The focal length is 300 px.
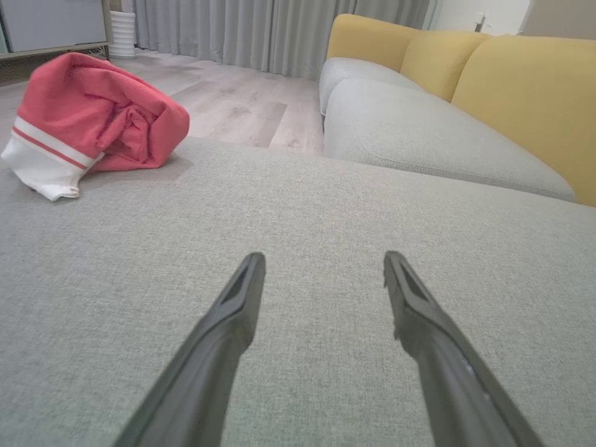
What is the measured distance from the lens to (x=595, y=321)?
0.216 m

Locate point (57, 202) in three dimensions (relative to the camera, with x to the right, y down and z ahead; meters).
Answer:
(-0.205, -0.018, 0.271)

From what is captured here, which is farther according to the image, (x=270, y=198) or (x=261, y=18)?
(x=261, y=18)

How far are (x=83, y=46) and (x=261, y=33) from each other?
1.768 metres

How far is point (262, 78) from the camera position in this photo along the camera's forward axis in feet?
10.020

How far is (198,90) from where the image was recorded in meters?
2.243

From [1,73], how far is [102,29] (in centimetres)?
79.8

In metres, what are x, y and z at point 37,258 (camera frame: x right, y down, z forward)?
(-0.176, 0.024, 0.213)

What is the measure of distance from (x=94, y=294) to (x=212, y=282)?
0.070m

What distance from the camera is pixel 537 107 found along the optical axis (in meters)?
0.894

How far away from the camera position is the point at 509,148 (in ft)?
2.588

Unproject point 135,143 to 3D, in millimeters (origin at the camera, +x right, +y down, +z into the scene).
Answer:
(-164, -81, 323)

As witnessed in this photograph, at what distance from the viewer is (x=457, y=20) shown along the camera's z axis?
2.333m

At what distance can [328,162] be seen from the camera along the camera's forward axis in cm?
43.1

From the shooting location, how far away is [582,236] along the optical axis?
332mm

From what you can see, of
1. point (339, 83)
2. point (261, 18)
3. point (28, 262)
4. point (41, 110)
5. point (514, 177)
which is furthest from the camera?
point (261, 18)

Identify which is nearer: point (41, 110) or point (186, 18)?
point (41, 110)

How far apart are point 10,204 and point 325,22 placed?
12.136ft

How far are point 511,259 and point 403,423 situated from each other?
20.1cm

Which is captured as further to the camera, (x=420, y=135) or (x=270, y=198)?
(x=420, y=135)

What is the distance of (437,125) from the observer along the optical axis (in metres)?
0.791

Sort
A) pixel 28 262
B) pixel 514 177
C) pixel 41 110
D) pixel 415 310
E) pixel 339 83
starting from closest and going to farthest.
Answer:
pixel 415 310 → pixel 28 262 → pixel 41 110 → pixel 514 177 → pixel 339 83

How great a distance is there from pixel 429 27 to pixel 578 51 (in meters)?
2.601
